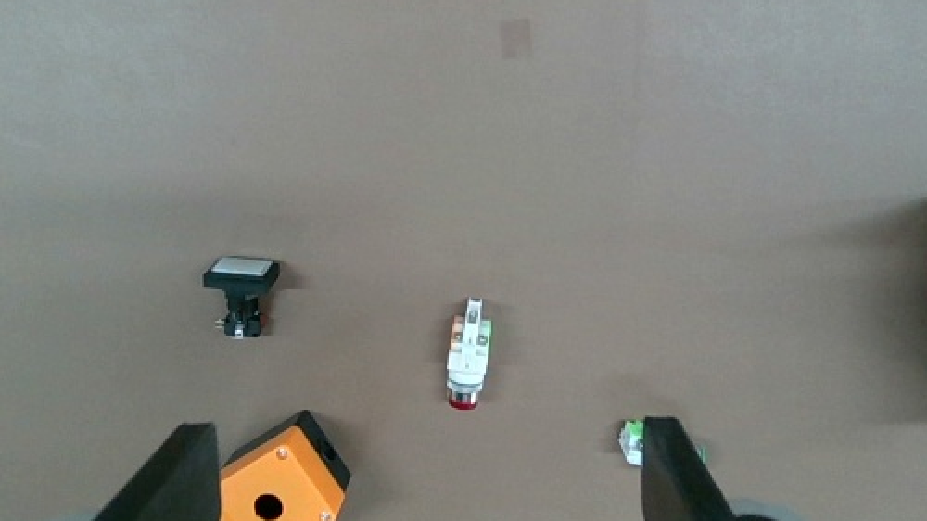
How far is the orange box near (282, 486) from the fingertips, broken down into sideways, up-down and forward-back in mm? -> Left: 136 mm / down: 206 mm / forward: 347 mm.
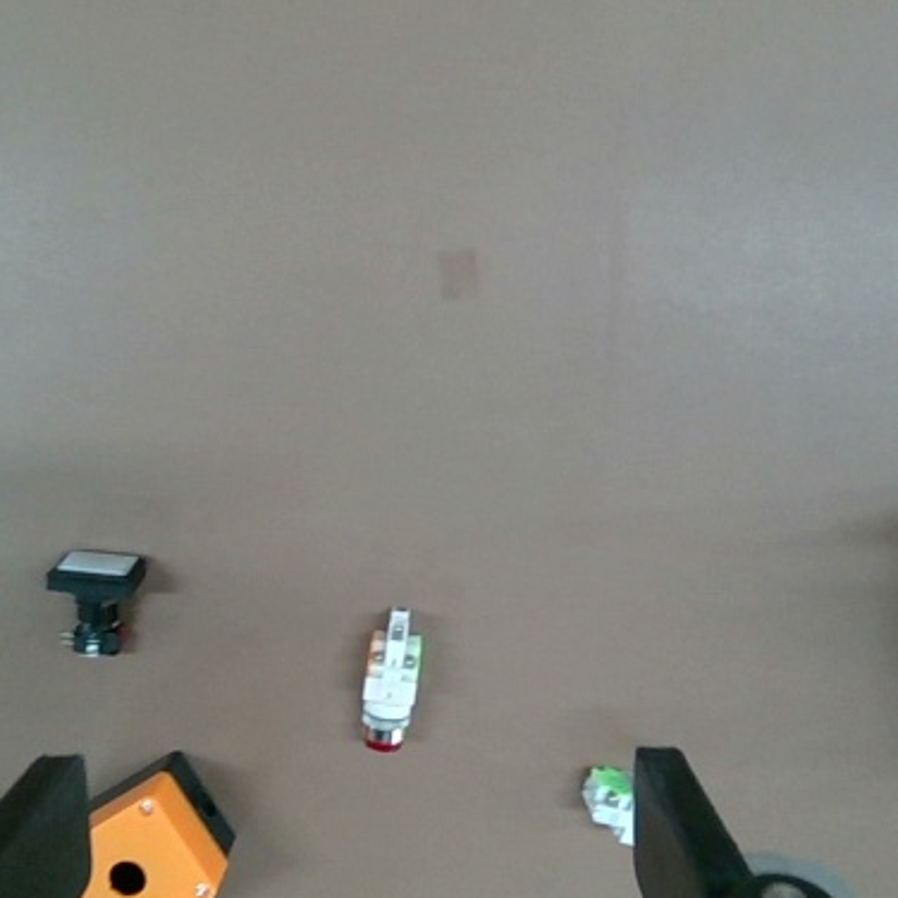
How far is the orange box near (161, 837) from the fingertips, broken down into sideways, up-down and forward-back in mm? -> Left: 140 mm / down: 202 mm / forward: 339 mm.
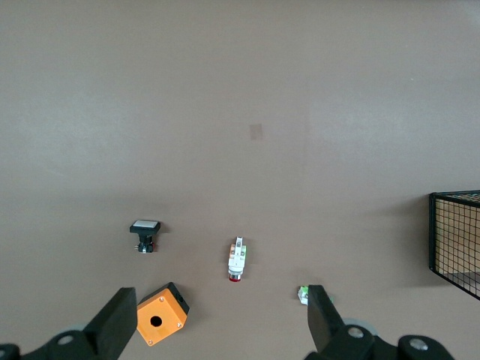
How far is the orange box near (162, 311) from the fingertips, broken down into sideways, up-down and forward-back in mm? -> Left: 136 mm / down: 203 mm / forward: 347 mm.
